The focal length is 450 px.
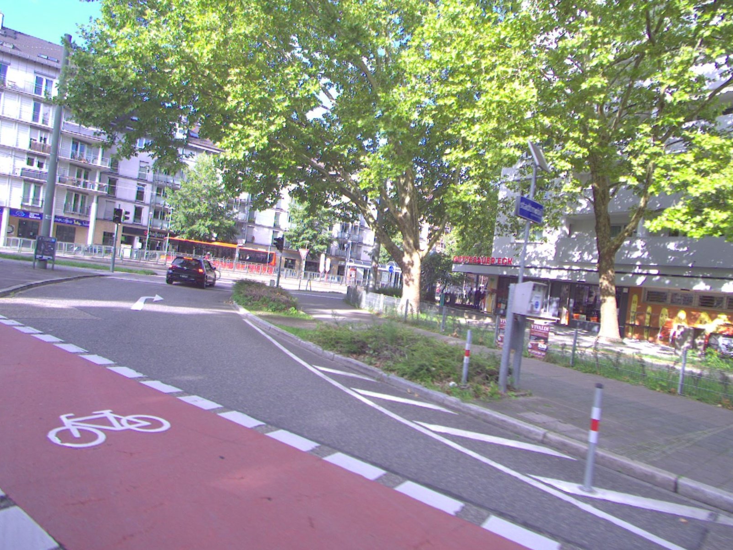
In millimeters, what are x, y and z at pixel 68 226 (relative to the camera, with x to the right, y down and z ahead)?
(-35022, -5465, 55358)

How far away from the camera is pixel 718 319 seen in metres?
20.0

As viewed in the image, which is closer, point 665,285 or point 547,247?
point 665,285

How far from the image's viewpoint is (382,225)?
26.2m

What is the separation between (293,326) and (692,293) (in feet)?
65.5

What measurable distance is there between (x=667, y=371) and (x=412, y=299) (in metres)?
11.7

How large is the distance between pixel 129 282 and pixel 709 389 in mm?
20198

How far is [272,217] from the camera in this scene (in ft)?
224

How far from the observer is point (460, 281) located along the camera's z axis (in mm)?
35054

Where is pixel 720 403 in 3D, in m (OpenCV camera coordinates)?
(6.56, 2.28, 7.99)

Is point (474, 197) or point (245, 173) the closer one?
point (474, 197)

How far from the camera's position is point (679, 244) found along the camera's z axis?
2144 centimetres

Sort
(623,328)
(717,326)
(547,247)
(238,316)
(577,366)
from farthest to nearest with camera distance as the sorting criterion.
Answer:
(547,247)
(623,328)
(717,326)
(238,316)
(577,366)

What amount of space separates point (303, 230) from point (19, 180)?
106ft

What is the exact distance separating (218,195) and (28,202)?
19220 millimetres

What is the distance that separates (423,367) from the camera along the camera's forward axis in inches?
284

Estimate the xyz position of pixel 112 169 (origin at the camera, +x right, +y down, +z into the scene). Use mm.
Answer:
(-31248, -12475, 57791)

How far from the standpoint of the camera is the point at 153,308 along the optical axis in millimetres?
12303

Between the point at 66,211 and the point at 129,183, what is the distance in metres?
8.22

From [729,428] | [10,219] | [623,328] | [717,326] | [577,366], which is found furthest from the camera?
[10,219]

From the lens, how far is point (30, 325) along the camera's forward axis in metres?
7.84

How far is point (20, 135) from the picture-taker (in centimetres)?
4923

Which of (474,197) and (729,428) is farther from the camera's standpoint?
(474,197)
